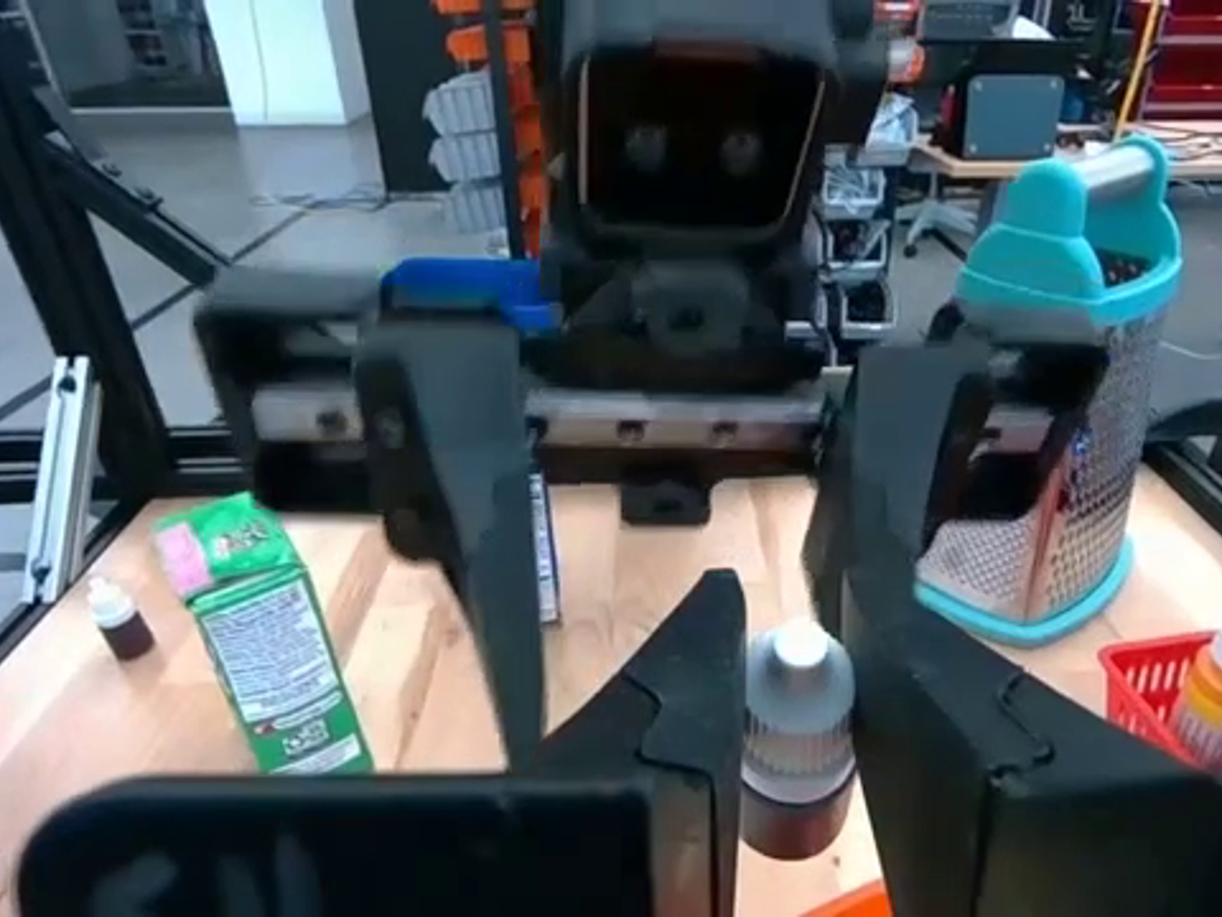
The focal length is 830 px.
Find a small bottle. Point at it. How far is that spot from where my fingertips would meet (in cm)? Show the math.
Where the fingertips would meet: at (787, 603), depth ≈ 10.9 cm
Small bottle: at (123, 625), depth ≈ 42.6 cm
Forward = object depth − fingertip depth = 42.6 − 10.9 = 31.7 cm
Right of the fingertips ≈ -31.5 cm
Down from the fingertips ≈ 6.6 cm
Total distance = √(forward² + right² + down²) = √(31.7² + (-31.5)² + 6.6²) = 45.2 cm
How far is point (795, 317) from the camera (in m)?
0.183
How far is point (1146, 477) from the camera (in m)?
0.599
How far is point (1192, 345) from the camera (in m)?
2.907
